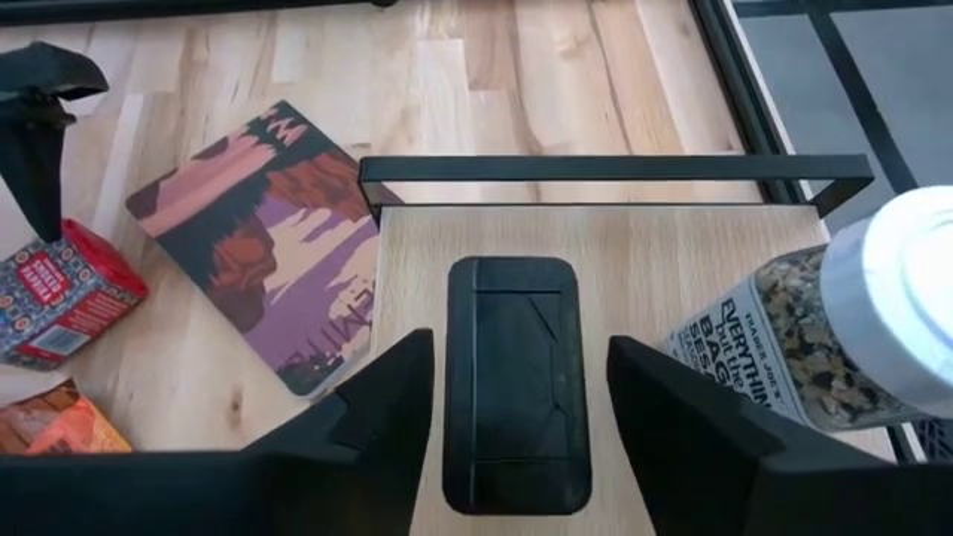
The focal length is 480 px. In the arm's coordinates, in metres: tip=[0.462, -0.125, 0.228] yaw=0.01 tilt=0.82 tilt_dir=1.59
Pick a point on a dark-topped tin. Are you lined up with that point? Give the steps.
Dark-topped tin: pixel (514, 378)
Going straight down, the gripper lands at: (525, 353)
Error right in the picture ≈ -0.003 m
Error up in the picture ≈ -0.006 m
Picture right, in the arm's axes = (cos(yaw), sin(yaw)) = (cos(0.01), sin(0.01)) = (1.000, 0.010)
Picture up, in the arm's axes = (-sin(yaw), cos(yaw)) = (-0.010, 1.000)
Move = error right · picture right + error up · picture up = -0.003 · (1.000, 0.010) + (-0.006) · (-0.010, 1.000) = (-0.003, -0.006) m
New position = tip + move = (0.462, -0.125) + (-0.003, -0.006) = (0.459, -0.131) m
Distance to move = √((-0.003)² + (-0.006)²) = 0.007 m
Lined up (within 0.02 m)? 0.007 < 0.02, so yes
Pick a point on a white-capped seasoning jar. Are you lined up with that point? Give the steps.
White-capped seasoning jar: pixel (834, 328)
Going straight down, the gripper lands at: (525, 353)
Error right in the picture ≈ 0.061 m
Error up in the picture ≈ 0.000 m
Picture right, in the arm's axes = (cos(yaw), sin(yaw)) = (cos(0.01), sin(0.01)) = (1.000, 0.010)
Picture up, in the arm's axes = (-sin(yaw), cos(yaw)) = (-0.010, 1.000)
Move = error right · picture right + error up · picture up = 0.061 · (1.000, 0.010) + 0.000 · (-0.010, 1.000) = (0.061, 0.001) m
New position = tip + move = (0.462, -0.125) + (0.061, 0.001) = (0.523, -0.124) m
Distance to move = √(0.061² + 0.001²) = 0.061 m
Lined up (within 0.02 m)? 0.061 ≥ 0.02, so no
